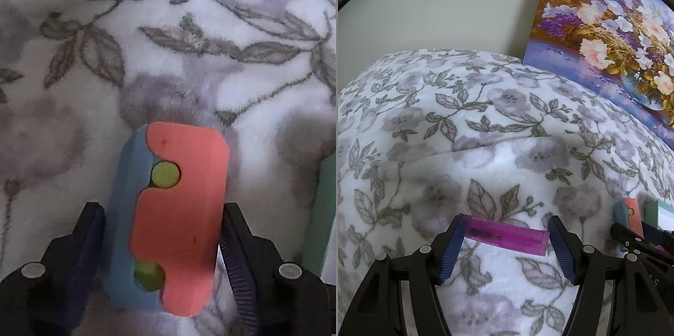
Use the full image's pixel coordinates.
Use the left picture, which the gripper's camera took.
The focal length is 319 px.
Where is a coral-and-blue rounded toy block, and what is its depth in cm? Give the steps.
Location: (173, 217)
Edge pixels: (106, 210), (221, 225)
Apparent size = √((221 − 106)² + (225 − 210)²) = 116 px
Real size ≈ 4.2 cm
Distance = focal length × real size ÷ apparent size = 319 × 4.2 ÷ 116 = 11.5 cm
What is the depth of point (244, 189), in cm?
12.8
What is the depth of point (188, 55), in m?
0.150
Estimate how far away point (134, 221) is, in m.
0.106
